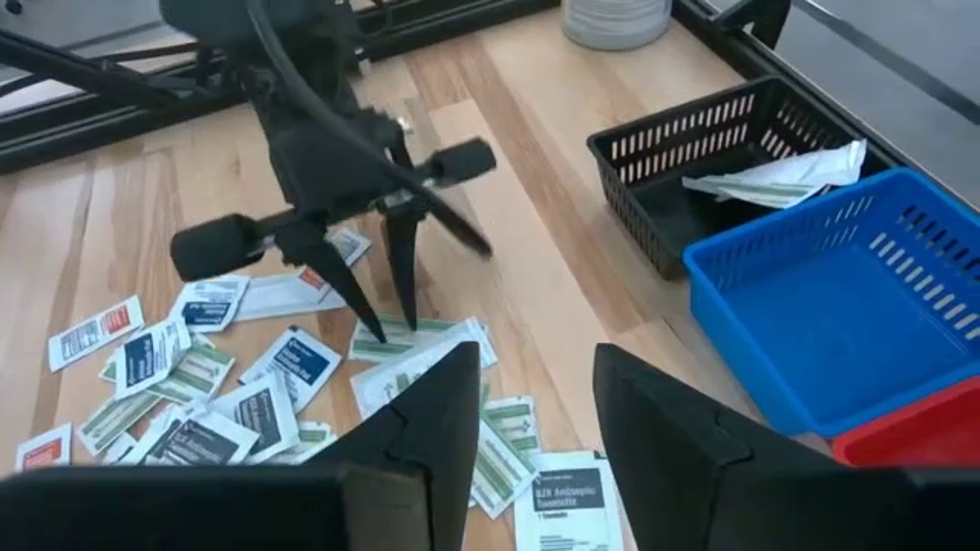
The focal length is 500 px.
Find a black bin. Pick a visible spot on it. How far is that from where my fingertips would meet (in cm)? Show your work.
Where the fingertips would meet: pixel (539, 360), depth ~ 10.9 cm
Black bin: pixel (754, 124), depth ~ 37.1 cm
Forward = object depth - fingertip depth = 37.1 - 10.9 = 26.2 cm
Right of the fingertips ~ 18.8 cm
Down from the fingertips ~ -13.3 cm
Total distance = sqrt(forward**2 + right**2 + down**2) = sqrt(26.2**2 + 18.8**2 + (-13.3)**2) = 34.9 cm
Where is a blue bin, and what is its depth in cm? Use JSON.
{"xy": [835, 290], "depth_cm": 30.9}
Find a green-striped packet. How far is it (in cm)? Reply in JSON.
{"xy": [506, 472], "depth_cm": 27.2}
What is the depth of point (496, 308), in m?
0.332
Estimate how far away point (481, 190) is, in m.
0.394
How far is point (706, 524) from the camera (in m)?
0.061
